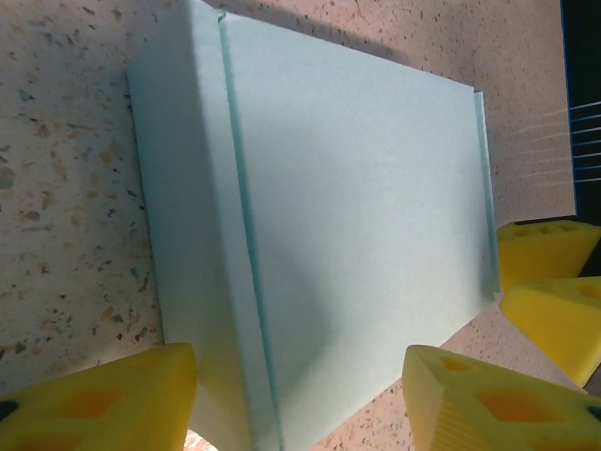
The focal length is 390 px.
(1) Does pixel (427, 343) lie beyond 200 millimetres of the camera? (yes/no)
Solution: no
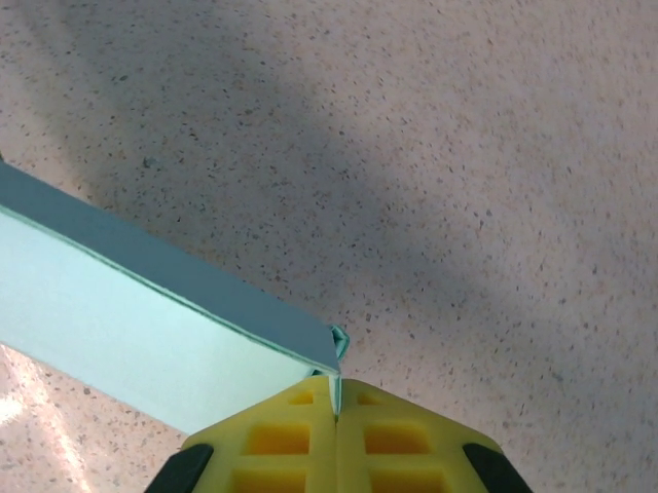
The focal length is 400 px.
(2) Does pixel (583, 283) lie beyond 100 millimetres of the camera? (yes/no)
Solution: yes
